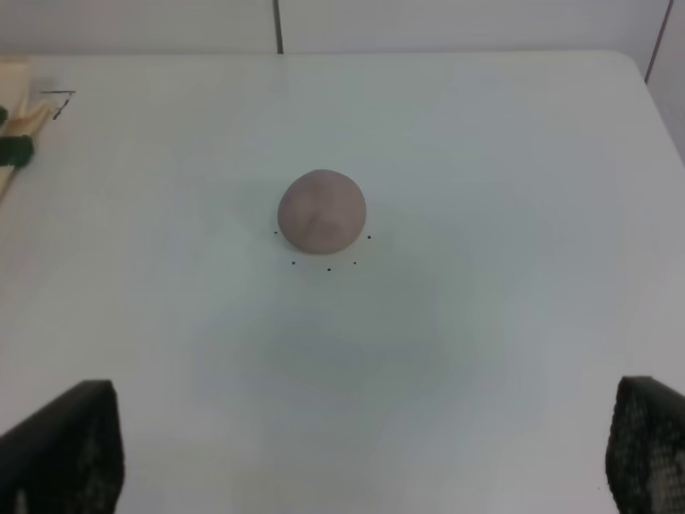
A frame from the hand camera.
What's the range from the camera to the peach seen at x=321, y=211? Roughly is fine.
About 47 cm
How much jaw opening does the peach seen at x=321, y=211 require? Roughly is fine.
About 6 cm
